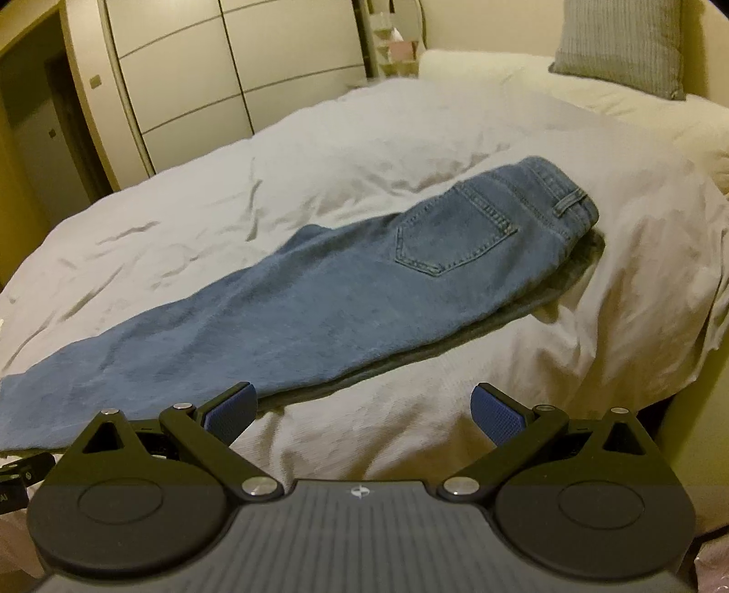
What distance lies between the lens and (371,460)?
24.9 centimetres

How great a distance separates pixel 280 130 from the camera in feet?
3.457

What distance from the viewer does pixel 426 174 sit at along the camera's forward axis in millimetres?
574

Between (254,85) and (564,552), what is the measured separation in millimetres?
2525

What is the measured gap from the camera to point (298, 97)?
2016mm

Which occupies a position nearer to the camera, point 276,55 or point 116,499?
point 116,499

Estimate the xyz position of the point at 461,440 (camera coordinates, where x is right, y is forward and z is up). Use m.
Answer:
(0.083, 0.255, -0.103)

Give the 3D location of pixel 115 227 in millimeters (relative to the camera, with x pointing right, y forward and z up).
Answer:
(-699, 789, 244)

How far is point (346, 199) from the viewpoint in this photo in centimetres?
56.0

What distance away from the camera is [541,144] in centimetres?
52.7

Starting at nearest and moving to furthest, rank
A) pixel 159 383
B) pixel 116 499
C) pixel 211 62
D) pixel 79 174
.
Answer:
pixel 116 499
pixel 159 383
pixel 211 62
pixel 79 174

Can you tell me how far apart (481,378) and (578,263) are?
0.180m

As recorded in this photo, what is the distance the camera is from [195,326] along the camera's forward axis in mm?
359

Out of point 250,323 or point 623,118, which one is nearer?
point 250,323

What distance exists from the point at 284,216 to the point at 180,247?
0.228 metres

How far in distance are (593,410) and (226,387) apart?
15.80 inches

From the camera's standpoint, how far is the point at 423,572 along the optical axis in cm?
3.8

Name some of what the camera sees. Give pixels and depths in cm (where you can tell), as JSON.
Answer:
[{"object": "grey cushion", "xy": [624, 44]}, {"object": "jeans", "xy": [318, 310], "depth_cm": 34.1}]
